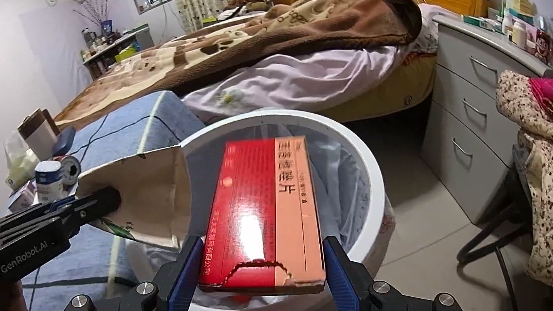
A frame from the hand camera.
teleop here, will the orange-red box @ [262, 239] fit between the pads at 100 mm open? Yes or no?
yes
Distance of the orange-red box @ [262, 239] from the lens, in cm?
11.2 cm
